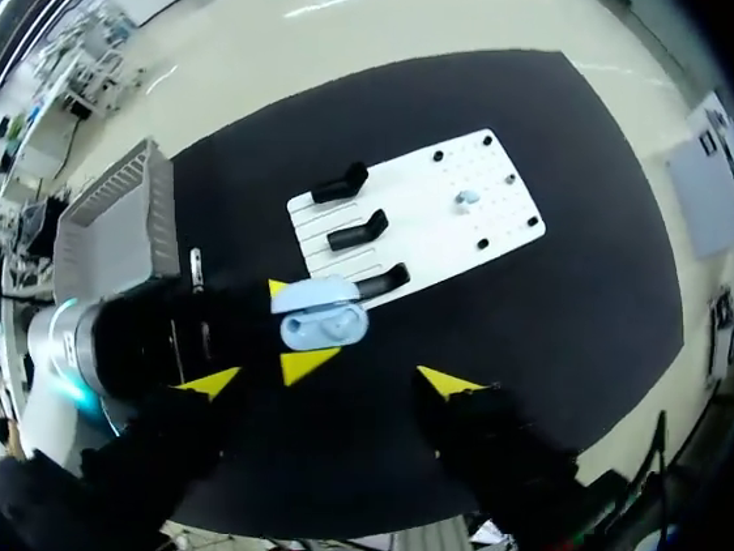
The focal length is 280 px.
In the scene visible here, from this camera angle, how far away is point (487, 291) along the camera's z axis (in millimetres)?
299

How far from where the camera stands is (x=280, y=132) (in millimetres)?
348

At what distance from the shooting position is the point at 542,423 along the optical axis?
0.269 metres

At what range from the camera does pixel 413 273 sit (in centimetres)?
30.3

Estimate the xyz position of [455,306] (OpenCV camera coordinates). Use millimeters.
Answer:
(99, 34, 299)

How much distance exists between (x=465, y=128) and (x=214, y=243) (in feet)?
1.247

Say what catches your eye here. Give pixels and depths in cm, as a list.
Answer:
- case (321, 324): 15.2 cm

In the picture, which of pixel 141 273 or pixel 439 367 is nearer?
pixel 439 367

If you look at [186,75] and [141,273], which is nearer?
[141,273]

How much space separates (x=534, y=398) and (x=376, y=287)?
249 mm

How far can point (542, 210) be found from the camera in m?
0.306

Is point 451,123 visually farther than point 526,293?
Yes

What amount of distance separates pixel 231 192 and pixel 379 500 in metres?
0.465

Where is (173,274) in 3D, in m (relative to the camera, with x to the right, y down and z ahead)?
(-0.265, -0.001, 0.313)

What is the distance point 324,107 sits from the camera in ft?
1.143

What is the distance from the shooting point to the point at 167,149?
130.0 cm

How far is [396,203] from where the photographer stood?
0.315 m

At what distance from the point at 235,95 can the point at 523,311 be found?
1838 millimetres
